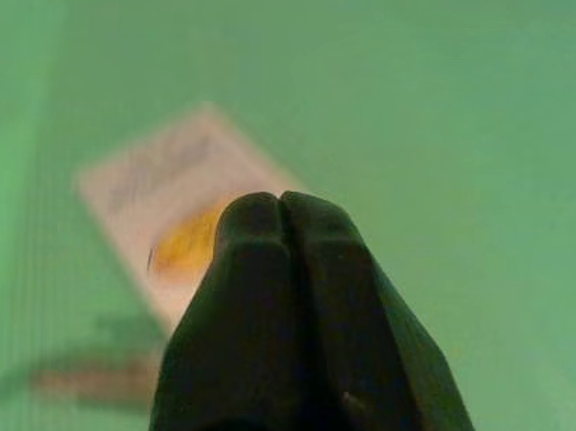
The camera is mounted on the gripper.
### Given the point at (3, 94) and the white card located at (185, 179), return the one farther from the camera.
the point at (3, 94)

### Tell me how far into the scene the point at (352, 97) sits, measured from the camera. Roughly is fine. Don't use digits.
twenty-three centimetres

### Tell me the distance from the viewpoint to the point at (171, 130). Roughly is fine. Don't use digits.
twenty-two centimetres

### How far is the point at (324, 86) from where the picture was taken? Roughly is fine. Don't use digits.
twenty-three centimetres

